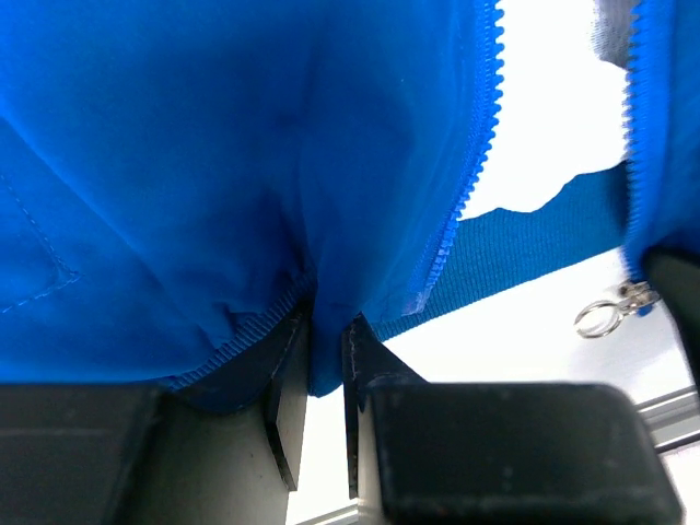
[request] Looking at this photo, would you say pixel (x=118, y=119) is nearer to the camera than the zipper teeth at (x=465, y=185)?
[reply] Yes.
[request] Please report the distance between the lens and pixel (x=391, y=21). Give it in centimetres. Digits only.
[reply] 9.2
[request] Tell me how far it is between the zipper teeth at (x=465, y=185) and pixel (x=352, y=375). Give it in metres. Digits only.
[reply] 0.076
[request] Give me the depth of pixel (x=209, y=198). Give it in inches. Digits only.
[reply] 4.5
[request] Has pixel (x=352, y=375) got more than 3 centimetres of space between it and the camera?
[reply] Yes.
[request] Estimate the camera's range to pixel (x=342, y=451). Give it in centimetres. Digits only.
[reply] 19.8
